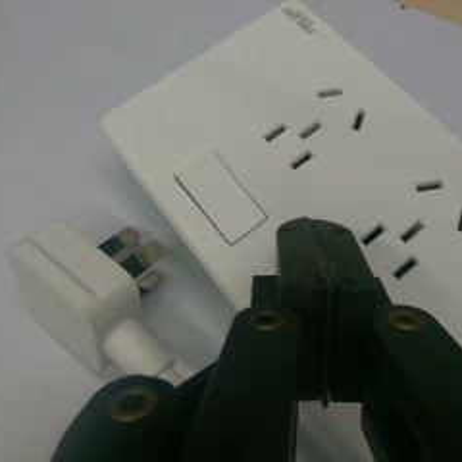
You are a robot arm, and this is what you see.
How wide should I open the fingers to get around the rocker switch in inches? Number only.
0.5
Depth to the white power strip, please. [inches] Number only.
4.9
